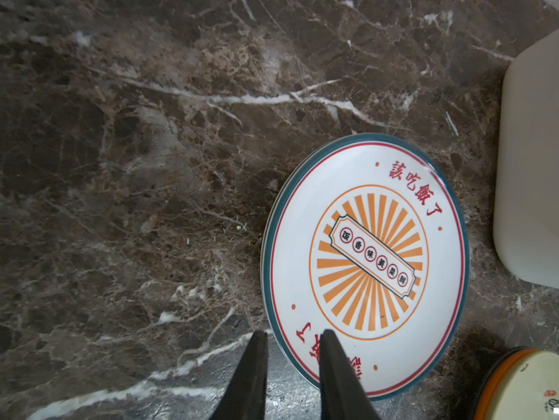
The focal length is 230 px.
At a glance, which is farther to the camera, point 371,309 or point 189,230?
point 371,309

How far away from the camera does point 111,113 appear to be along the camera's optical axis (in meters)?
0.148

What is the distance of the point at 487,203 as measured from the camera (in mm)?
238

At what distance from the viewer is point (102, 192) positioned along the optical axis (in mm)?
145

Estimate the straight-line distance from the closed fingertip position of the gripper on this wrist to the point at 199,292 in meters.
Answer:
0.085

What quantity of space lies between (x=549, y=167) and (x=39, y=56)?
1.263ft

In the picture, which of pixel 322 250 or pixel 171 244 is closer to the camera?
pixel 171 244

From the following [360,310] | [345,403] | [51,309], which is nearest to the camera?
[345,403]

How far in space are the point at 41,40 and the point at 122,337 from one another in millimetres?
165

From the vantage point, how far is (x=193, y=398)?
6.04 inches

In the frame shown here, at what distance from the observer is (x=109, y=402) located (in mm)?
142

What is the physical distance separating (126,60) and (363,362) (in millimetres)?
252

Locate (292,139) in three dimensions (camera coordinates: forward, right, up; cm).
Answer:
(18.1, 1.0, 5.1)

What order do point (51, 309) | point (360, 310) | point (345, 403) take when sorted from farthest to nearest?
point (360, 310), point (51, 309), point (345, 403)

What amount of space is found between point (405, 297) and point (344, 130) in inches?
5.54

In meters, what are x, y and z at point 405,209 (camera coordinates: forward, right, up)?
(0.195, 0.109, 0.001)

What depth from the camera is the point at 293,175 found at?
15.4 cm

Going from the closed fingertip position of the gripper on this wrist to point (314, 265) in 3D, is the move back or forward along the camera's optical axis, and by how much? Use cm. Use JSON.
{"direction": "forward", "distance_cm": 7.7}

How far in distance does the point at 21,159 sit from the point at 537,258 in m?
0.390

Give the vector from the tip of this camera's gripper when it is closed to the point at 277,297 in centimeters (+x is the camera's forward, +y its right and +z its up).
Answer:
(5.7, -0.6, -0.1)

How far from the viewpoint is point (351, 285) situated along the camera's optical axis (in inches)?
7.04

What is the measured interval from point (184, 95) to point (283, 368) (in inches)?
7.49

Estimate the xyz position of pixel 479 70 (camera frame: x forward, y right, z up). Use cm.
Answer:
(24.4, 22.0, 14.2)

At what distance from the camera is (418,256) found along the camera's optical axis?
197mm

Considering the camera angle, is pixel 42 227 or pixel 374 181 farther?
pixel 374 181

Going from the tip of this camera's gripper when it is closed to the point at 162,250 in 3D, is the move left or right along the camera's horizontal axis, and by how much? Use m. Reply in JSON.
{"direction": "left", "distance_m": 0.078}

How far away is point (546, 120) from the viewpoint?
0.204 metres
